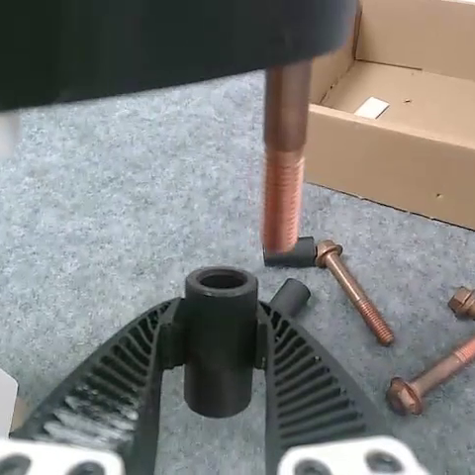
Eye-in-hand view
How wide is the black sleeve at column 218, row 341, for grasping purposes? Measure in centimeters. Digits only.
2.2
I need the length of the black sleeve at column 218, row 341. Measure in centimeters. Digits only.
4.2
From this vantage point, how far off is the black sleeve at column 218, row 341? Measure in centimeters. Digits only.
11.2
